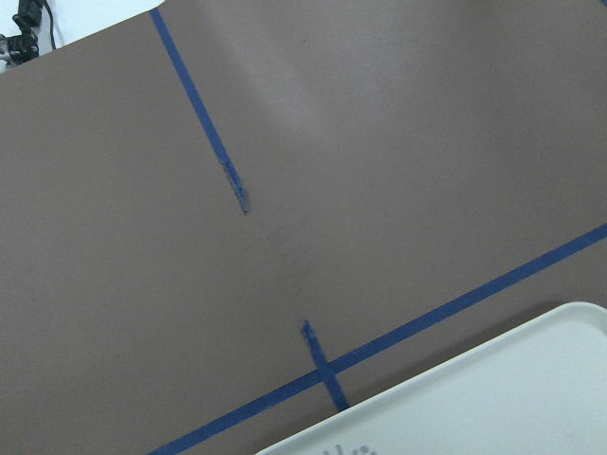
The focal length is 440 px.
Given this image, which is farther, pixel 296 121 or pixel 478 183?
pixel 296 121

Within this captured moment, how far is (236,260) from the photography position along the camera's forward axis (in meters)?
0.369

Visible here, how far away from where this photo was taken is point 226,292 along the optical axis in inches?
14.23

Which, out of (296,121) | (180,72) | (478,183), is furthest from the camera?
(180,72)

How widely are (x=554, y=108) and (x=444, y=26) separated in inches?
5.10

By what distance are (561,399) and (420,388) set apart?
0.325 feet

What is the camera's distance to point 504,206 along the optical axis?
36.6 cm

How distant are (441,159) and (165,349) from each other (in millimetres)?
279

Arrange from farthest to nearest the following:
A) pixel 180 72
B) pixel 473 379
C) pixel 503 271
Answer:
pixel 180 72
pixel 503 271
pixel 473 379

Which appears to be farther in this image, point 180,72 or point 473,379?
point 180,72

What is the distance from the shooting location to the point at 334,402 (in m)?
0.329

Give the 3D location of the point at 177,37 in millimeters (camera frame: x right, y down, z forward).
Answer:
(-128, -196, 447)

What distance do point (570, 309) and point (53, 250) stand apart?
42.3cm

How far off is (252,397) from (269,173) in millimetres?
186

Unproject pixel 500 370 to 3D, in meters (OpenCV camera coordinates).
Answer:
(0.145, 0.103, 0.325)

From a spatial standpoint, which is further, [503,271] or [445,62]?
[445,62]

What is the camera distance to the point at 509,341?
33.0cm

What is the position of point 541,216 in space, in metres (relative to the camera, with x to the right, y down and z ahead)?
(0.194, -0.011, 0.360)

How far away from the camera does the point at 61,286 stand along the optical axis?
37.4 cm

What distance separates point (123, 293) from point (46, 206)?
0.115m

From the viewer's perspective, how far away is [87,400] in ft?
1.125

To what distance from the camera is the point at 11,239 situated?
0.391 m

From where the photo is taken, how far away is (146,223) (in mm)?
386
